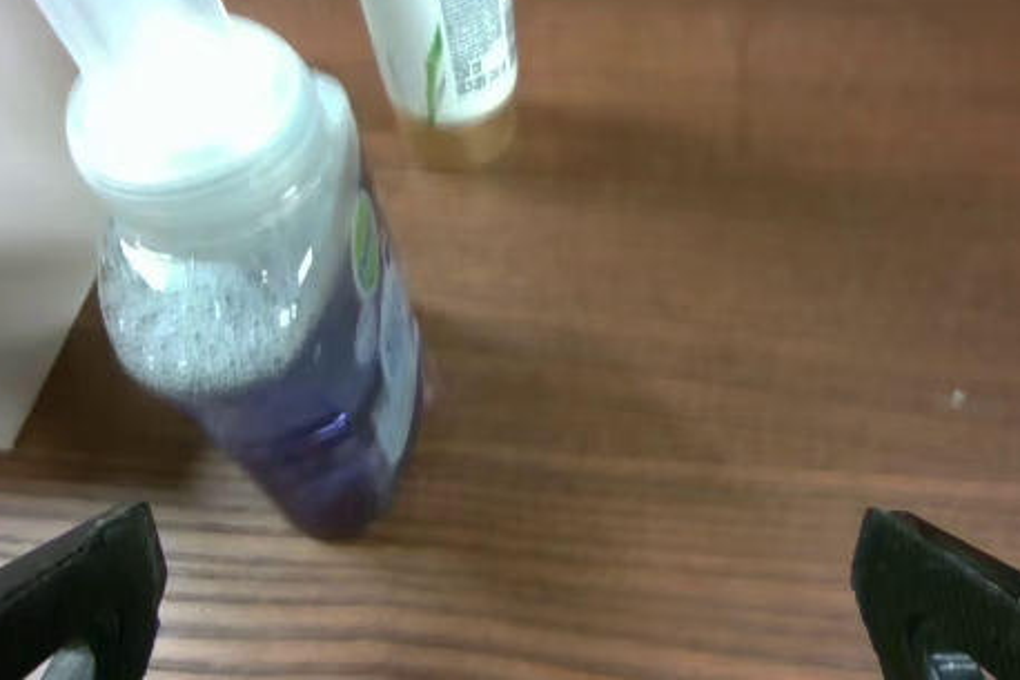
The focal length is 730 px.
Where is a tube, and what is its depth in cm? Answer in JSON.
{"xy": [428, 1], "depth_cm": 22.1}
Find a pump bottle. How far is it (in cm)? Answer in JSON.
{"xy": [257, 279], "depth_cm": 12.8}
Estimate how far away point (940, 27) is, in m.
0.321
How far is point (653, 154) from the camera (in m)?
0.282
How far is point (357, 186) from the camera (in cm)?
14.9
